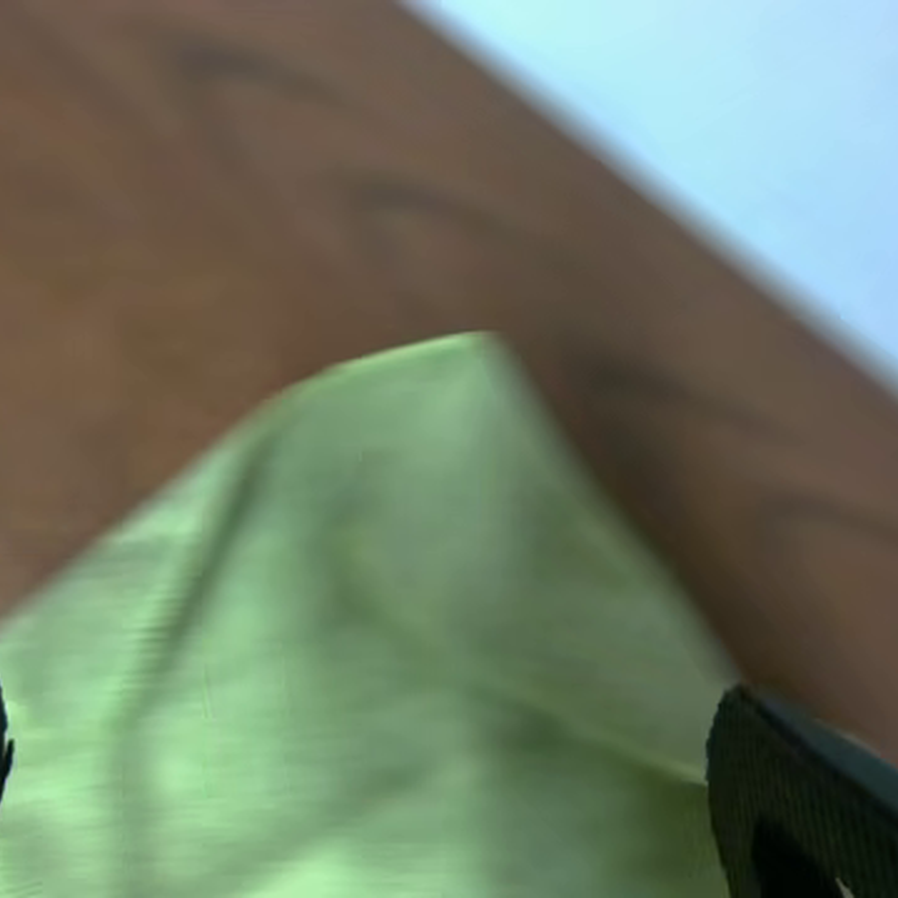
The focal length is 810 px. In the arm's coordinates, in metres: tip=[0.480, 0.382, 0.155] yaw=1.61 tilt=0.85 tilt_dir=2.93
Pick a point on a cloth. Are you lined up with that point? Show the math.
Cloth: at (365, 677)
Where the gripper would land if lowered vertically: (208, 759)
Error right in the picture ≈ 0.047 m
Error up in the picture ≈ 0.025 m
Picture right, in the arm's axes = (cos(yaw), sin(yaw)) = (cos(1.61), sin(1.61)) = (-0.039, 0.999)
Picture up, in the arm's axes = (-sin(yaw), cos(yaw)) = (-0.999, -0.039)
Move = error right · picture right + error up · picture up = 0.047 · (-0.039, 0.999) + 0.025 · (-0.999, -0.039) = (-0.027, 0.046) m
Target = tip + move = (0.480, 0.382) + (-0.027, 0.046) = (0.453, 0.428) m
Length of the move = √((-0.027)² + 0.046²) = 0.053 m
Lined up (within 0.02 m)? 0.053 ≥ 0.02, so no
